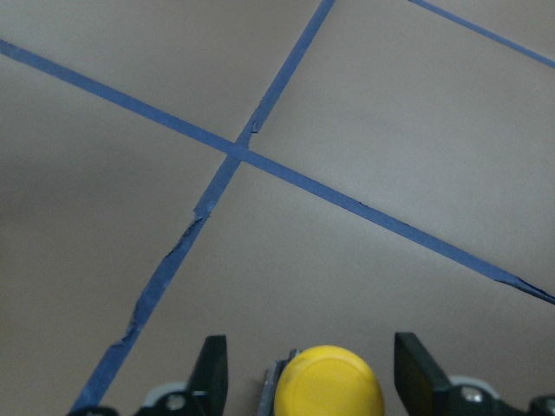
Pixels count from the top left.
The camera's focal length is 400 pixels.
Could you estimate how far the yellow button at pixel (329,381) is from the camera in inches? 5.3
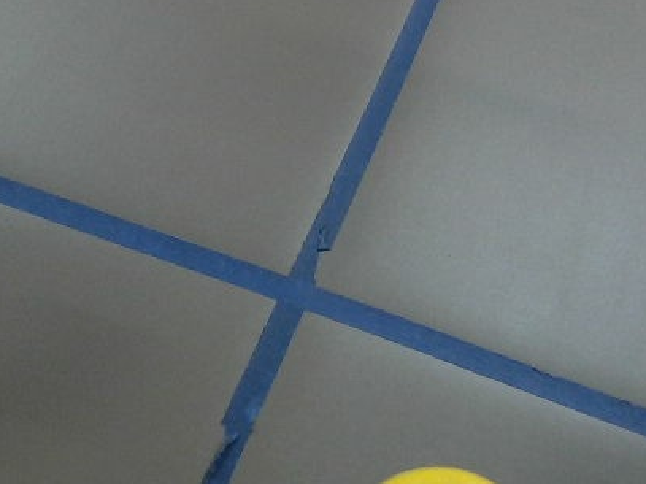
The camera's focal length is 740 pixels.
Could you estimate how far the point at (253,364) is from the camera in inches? 9.6
